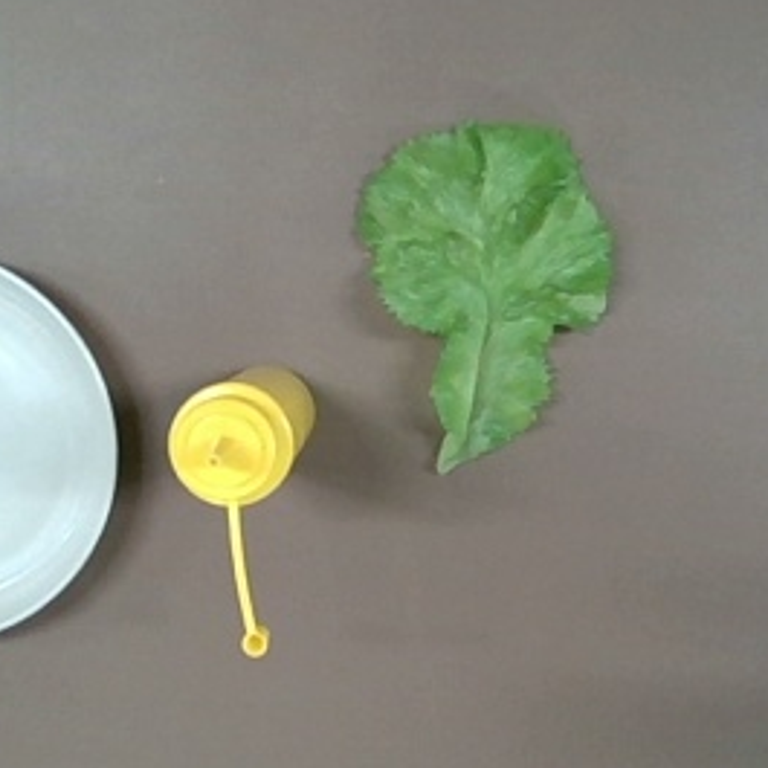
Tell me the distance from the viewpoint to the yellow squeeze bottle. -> About 0.412 meters
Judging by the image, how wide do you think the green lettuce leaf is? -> About 0.106 meters
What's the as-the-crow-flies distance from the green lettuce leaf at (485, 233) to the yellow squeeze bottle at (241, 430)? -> About 0.185 meters
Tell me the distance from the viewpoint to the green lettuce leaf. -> About 0.537 meters
